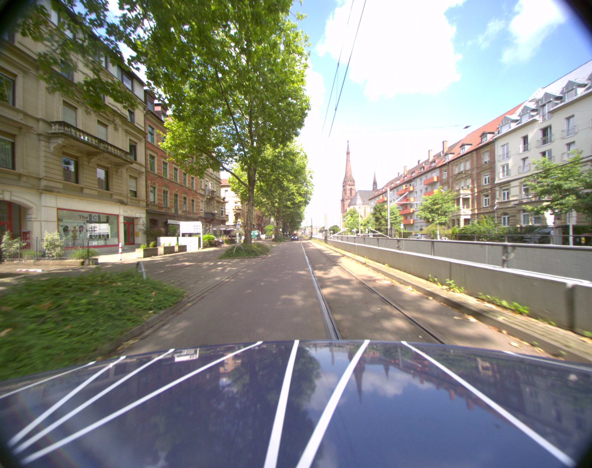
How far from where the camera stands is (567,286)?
29.1 feet

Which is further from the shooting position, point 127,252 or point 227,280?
point 127,252

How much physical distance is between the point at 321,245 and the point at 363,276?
1869 centimetres

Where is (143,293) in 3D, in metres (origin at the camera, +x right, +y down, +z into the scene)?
(-3.20, 1.18, 4.33)

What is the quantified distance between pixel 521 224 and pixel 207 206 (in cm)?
4619

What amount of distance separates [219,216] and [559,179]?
44.5 metres

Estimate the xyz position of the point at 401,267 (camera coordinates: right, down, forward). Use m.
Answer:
(3.57, 1.06, 7.11)

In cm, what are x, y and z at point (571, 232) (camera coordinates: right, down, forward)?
(2570, -33, 1947)

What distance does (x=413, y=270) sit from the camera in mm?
6331

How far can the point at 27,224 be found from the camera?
12654mm

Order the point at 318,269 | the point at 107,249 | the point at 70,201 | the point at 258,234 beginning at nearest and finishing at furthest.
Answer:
the point at 318,269 → the point at 70,201 → the point at 107,249 → the point at 258,234

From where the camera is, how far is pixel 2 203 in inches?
498

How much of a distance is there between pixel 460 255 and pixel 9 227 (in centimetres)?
2849

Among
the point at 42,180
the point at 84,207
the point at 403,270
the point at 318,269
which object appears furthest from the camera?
the point at 84,207

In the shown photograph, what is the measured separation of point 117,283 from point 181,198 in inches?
1112

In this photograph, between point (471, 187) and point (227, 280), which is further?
point (471, 187)

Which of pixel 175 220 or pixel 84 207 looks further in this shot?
pixel 175 220

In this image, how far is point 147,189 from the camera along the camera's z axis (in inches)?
883

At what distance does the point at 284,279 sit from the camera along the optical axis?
760cm

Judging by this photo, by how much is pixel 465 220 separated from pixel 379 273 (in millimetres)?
40561

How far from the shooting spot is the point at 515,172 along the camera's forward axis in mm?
28976

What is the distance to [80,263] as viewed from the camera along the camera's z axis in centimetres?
992

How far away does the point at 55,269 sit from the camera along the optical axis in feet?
31.3
